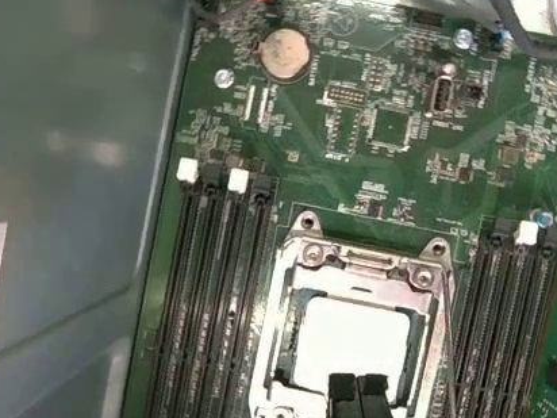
From the camera, how far is the surface at column 137, row 271, in mm? Leave out the unit. Answer: 228
Give me the depth of the surface at column 184, row 127. In mm, please. Leave out the unit. Answer: 230
I need to know: is the surface at column 504, row 200 over 400 mm from the camera? Answer yes or no. Answer: no
